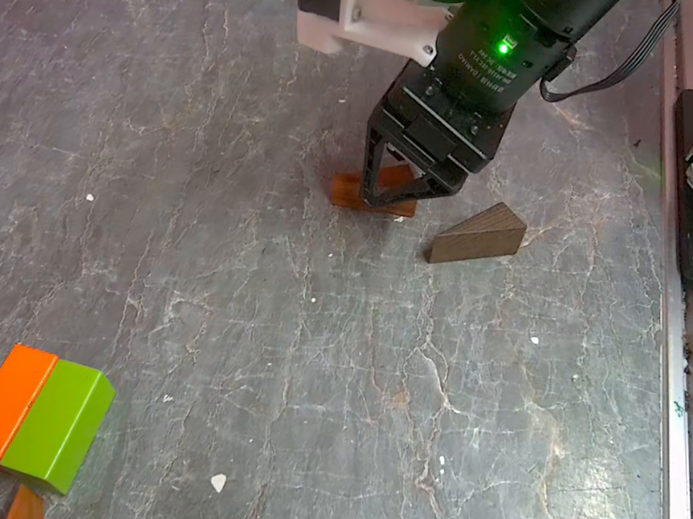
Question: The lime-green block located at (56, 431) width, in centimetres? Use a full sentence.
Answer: From the image, the width of the lime-green block located at (56, 431) is estimated at 3.8 cm.

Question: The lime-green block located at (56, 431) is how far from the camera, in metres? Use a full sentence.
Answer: The lime-green block located at (56, 431) has a depth from the camera of 0.297 m.

